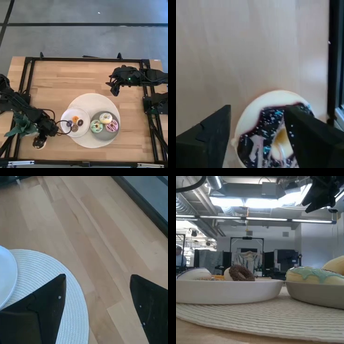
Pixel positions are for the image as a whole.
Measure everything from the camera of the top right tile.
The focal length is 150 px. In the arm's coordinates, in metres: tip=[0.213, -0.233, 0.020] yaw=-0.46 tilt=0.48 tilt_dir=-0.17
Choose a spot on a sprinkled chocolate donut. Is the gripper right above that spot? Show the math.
Sprinkled chocolate donut: at (269, 132)
Going straight down, the gripper lands at: (239, 102)
Error right in the image ≈ 0.009 m
Error up in the image ≈ -0.017 m
Image right, in the arm's axes = (cos(yaw), sin(yaw)) = (cos(-0.46), sin(-0.46)) = (0.896, -0.444)
Image up, in the arm's axes = (-sin(yaw), cos(yaw)) = (0.444, 0.896)
Move = error right × image right + error up × image up = 0.009 × (0.896, -0.444) + (-0.017) × (0.444, 0.896) = (0.001, -0.019) m
Goal = tip + move = (0.213, -0.233) + (0.001, -0.019) = (0.214, -0.252) m
Length of the move = √(0.001² + (-0.019)²) = 0.019 m
Lined up (within 0.02 m)? 0.019 < 0.02, so yes
